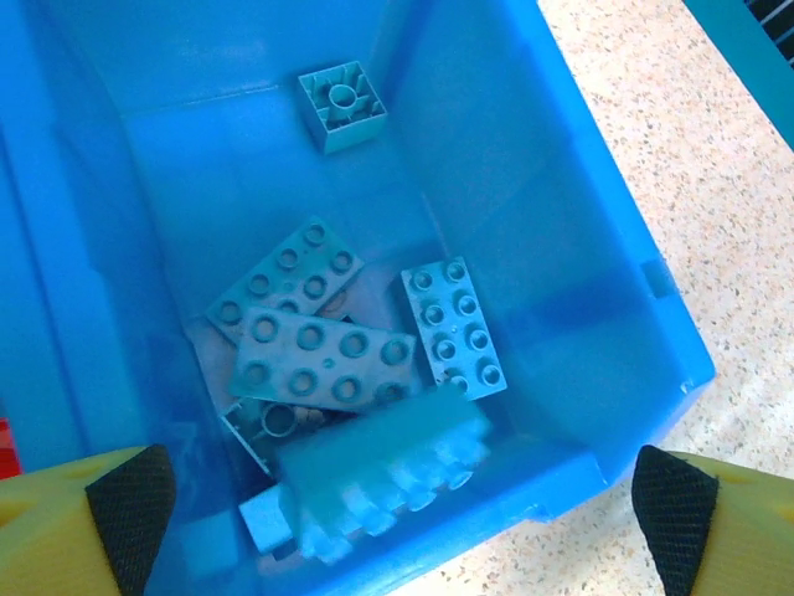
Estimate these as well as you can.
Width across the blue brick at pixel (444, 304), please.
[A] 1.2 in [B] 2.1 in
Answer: [A]
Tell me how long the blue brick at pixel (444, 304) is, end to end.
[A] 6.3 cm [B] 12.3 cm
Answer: [A]
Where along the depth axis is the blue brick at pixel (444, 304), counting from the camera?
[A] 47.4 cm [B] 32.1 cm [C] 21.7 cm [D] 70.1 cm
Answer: [C]
